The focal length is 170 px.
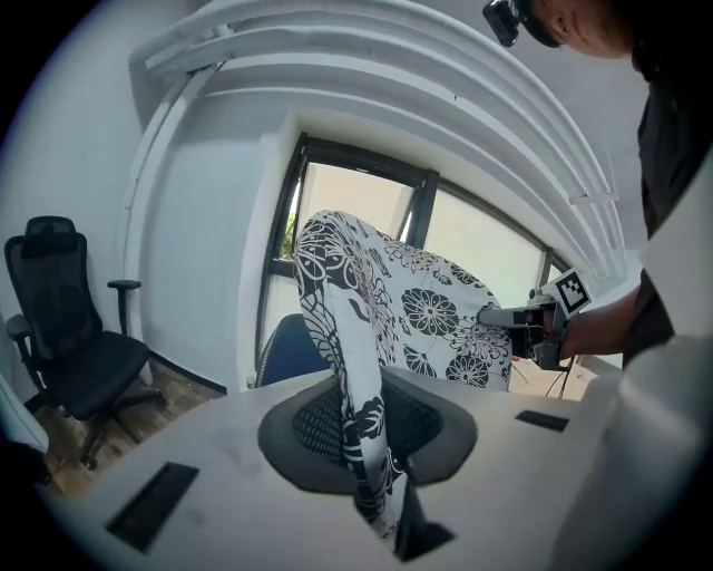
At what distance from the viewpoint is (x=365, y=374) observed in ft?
0.301

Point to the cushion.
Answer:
[429, 318]

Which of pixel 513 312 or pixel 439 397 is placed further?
pixel 513 312

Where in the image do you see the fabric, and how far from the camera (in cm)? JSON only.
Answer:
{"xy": [362, 423], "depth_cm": 8.1}

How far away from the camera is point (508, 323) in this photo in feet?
0.676

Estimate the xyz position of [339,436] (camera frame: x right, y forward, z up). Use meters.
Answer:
(-0.012, 0.090, -0.103)

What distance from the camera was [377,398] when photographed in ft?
0.291

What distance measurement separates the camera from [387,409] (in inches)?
3.49

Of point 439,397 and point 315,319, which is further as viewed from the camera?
point 315,319

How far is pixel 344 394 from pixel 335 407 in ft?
0.037

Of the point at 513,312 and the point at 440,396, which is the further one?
the point at 513,312

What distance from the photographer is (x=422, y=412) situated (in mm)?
65

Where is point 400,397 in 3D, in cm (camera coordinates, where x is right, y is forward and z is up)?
(2.3, 7.9, -6.1)

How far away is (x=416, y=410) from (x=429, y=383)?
0.060 feet

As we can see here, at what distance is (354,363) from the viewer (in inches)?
3.61

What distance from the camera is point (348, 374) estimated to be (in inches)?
3.50

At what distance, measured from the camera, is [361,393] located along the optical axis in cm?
8.7

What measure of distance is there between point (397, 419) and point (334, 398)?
3.8cm
